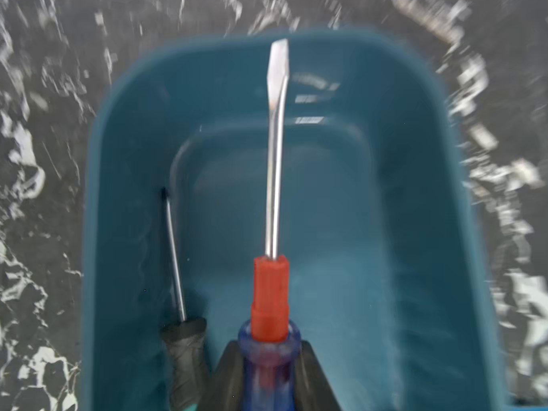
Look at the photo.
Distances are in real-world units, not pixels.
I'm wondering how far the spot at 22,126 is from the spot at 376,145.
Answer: approximately 25.0 centimeters
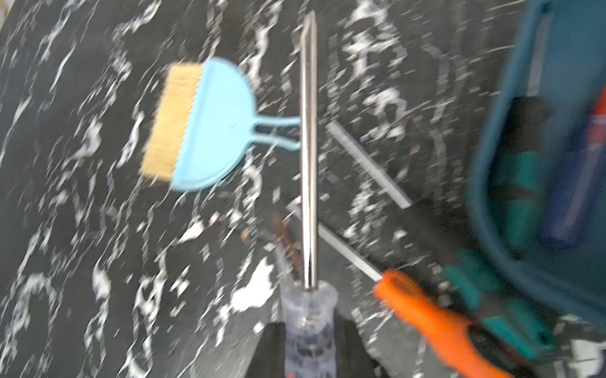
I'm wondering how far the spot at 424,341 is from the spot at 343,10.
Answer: approximately 26.3 centimeters
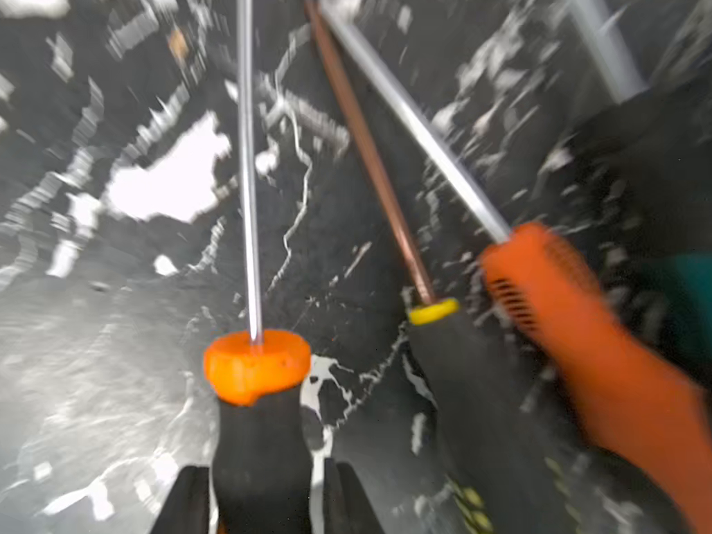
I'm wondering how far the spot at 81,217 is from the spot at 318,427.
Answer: approximately 9.6 centimeters
